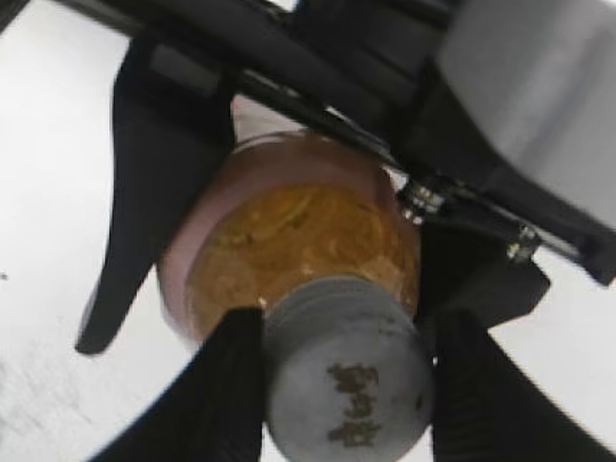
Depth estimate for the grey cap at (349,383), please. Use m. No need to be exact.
0.11 metres or so.
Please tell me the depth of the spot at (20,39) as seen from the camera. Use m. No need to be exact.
Close to 0.29 metres.
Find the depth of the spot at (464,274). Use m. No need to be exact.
Somewhere near 0.17 metres.
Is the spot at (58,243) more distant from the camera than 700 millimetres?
Nope.
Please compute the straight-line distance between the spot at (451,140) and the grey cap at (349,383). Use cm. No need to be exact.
roughly 5 centimetres
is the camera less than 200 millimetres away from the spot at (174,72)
Yep.
